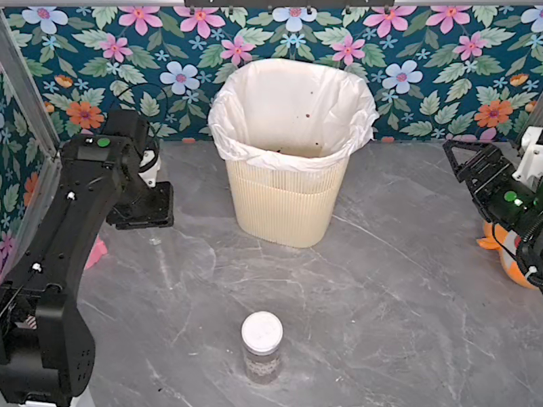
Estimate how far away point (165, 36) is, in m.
1.03
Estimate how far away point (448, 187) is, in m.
1.14
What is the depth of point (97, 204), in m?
0.57
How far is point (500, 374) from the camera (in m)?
0.88
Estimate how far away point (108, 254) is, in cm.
101.8
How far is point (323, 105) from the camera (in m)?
0.97
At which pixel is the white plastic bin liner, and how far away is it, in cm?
(281, 113), 98.7 cm
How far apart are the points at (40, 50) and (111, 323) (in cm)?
59.1
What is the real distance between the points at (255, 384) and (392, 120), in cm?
70.6
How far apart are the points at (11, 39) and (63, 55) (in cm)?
10.2
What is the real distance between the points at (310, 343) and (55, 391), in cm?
52.1
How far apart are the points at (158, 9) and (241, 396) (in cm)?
74.7
